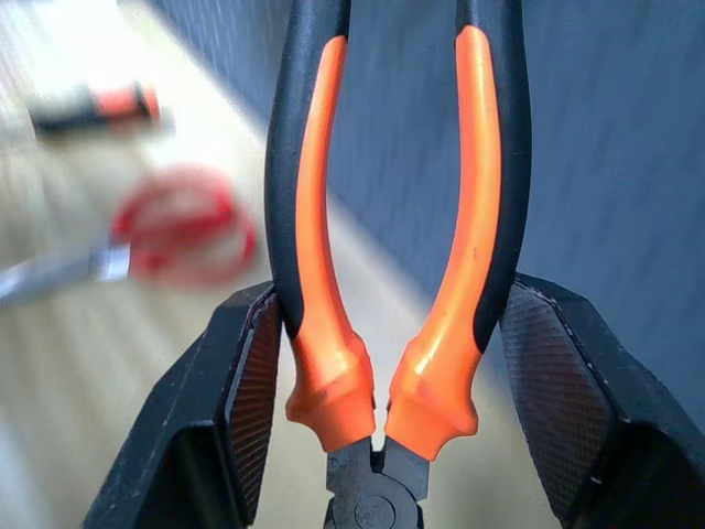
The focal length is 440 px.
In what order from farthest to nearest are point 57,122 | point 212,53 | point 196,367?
point 212,53 > point 57,122 > point 196,367

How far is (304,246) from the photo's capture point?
8.6cm

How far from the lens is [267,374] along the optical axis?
83mm

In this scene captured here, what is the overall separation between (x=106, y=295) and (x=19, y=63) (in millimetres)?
259

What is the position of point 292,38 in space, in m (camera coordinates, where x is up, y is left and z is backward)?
(0.045, 0.011, -0.086)

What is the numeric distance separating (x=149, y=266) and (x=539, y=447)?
25.8 centimetres

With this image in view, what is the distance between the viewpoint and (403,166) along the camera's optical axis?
283 millimetres

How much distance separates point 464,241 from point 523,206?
0.043 feet

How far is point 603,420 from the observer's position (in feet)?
0.20

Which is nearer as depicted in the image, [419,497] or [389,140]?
[419,497]

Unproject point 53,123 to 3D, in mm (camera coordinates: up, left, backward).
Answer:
(102, 214, -313)

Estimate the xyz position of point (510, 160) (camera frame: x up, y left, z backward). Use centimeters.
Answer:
(2.0, -3.1, -8.2)

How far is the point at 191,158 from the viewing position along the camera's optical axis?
35.0 centimetres

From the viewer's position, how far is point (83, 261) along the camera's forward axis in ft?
0.87

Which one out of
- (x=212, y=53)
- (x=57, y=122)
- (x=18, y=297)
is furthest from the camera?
(x=212, y=53)

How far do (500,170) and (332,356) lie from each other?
0.05m

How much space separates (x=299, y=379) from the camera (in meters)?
0.09

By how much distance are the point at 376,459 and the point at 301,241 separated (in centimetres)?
4.7

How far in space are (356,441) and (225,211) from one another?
0.868ft

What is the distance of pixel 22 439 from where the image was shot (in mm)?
201

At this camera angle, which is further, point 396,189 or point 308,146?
point 396,189

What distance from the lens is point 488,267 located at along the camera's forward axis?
83mm

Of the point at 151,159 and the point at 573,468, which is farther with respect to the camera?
the point at 151,159
